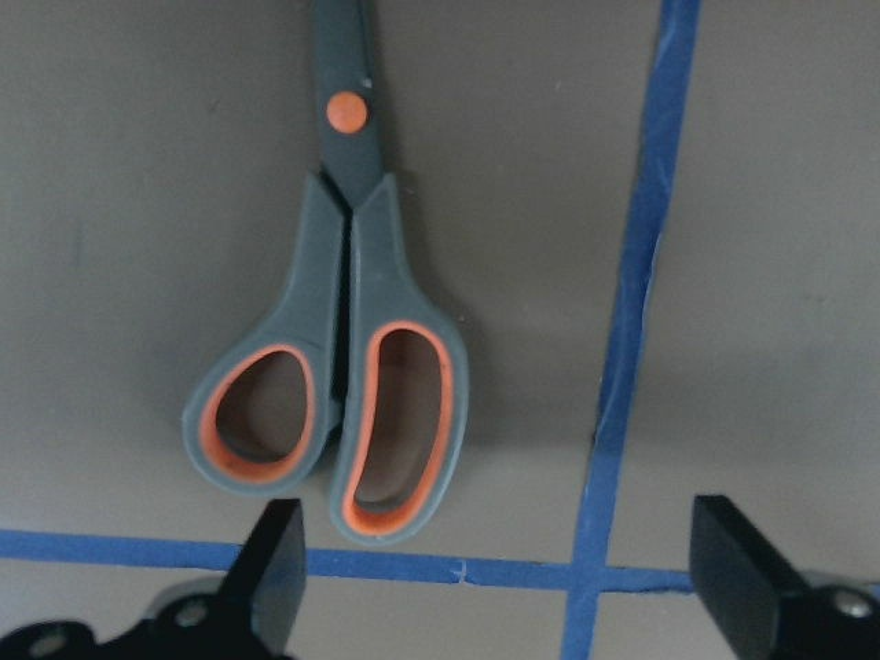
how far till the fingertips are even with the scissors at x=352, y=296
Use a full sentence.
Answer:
The along-axis distance from the fingertips to the scissors at x=352, y=296 works out to 0.6 inches.
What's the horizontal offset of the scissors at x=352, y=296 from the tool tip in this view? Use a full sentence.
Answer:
The arm's lateral step to align the jaws with the scissors at x=352, y=296 is 1.4 inches left.
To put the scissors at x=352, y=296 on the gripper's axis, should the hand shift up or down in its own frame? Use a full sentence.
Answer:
In the end effector's frame, pointing straight at the scissors at x=352, y=296 requires the gripper to move up.
